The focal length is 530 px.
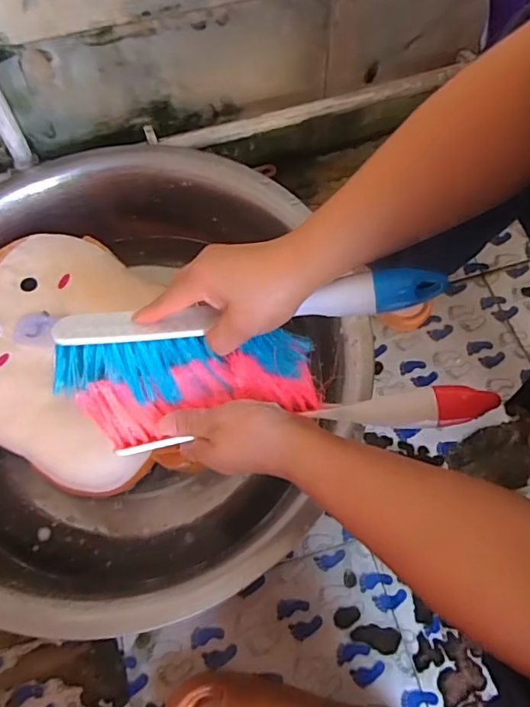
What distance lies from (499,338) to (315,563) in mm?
407

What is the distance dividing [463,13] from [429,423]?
2.132 feet

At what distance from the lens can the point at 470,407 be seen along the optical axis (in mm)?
398

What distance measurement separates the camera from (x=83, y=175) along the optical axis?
699mm

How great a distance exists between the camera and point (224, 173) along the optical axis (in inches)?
26.77

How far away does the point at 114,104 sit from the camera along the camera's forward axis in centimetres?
72.2

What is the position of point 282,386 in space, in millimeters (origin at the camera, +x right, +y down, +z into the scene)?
(14, 25, 401)

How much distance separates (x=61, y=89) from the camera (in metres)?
0.684

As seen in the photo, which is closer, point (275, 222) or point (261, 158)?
point (275, 222)

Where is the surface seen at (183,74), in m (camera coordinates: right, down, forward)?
(-0.111, -0.380, 0.715)

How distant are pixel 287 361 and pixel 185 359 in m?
0.079

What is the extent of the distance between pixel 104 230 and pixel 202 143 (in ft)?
0.630

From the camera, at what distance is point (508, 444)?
2.252ft

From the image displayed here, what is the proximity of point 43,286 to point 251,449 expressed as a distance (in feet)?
1.330

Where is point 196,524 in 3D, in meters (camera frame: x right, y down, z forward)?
(-0.081, 0.202, 0.621)

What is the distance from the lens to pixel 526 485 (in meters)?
0.659

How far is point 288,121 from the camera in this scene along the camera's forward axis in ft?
2.533

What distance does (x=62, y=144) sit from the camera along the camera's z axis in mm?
759

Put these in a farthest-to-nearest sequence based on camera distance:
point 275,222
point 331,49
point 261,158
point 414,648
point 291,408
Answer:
point 261,158
point 331,49
point 275,222
point 414,648
point 291,408

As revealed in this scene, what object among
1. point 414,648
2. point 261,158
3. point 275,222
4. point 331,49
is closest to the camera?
point 414,648

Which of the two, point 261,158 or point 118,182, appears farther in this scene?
point 261,158

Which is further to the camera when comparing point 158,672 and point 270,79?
point 270,79

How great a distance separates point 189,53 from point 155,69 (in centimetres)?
5.0
